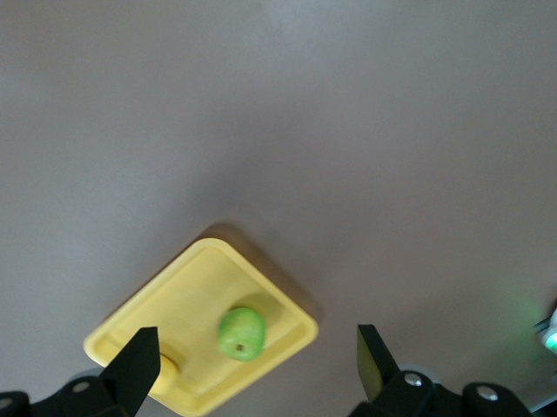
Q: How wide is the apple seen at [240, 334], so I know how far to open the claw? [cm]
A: Roughly 7.6 centimeters.
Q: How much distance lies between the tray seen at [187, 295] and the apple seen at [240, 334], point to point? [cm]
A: Looks like 11.6 centimeters.
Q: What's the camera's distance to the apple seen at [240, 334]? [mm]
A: That's 521 millimeters.
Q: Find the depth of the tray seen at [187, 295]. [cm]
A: Around 56.7 centimeters.
